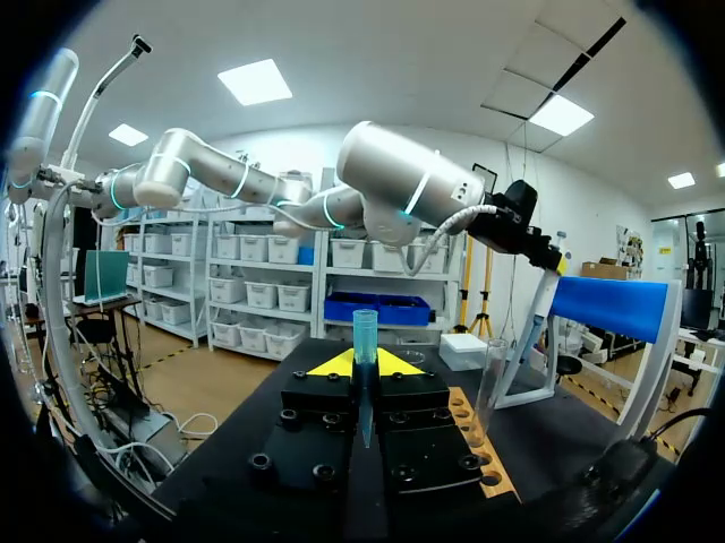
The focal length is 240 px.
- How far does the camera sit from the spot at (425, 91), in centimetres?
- 175.6 cm
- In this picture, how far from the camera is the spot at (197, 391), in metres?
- 1.257 m
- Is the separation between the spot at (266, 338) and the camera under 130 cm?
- No
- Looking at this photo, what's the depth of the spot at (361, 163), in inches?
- 10.9 in
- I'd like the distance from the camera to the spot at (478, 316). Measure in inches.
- 76.3 in
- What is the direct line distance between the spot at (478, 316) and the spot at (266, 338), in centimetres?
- 189.7 cm
